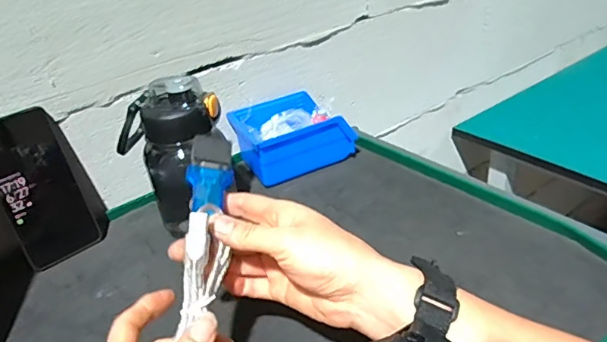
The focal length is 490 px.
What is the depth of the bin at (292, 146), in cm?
63.7
